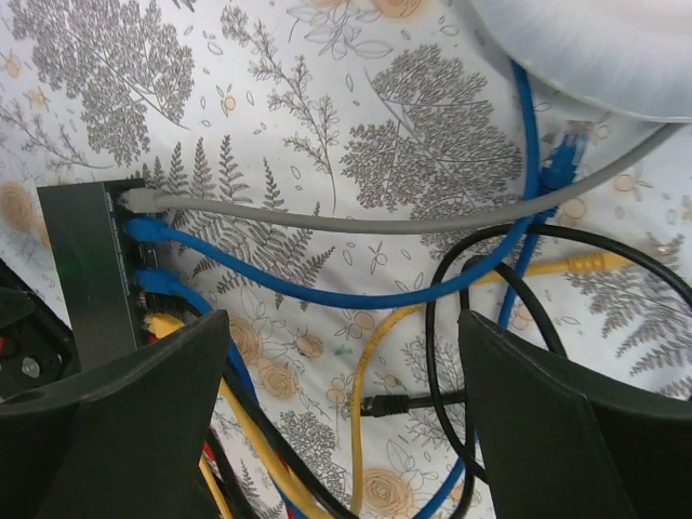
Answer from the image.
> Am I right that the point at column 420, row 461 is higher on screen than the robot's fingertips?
Nope.
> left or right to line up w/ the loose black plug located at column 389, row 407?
The loose black plug located at column 389, row 407? right.
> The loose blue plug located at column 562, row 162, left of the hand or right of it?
Hmm, right.
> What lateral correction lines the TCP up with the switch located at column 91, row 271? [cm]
Roughly 15.8 cm left.
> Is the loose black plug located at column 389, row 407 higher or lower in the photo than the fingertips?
The loose black plug located at column 389, row 407 is lower in the photo.
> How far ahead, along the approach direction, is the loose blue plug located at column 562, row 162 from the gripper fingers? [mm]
Roughly 73 mm.
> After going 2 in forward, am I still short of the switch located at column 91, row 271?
Yep.
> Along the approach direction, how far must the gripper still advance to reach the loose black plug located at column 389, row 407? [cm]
The loose black plug located at column 389, row 407: 2.1 cm.
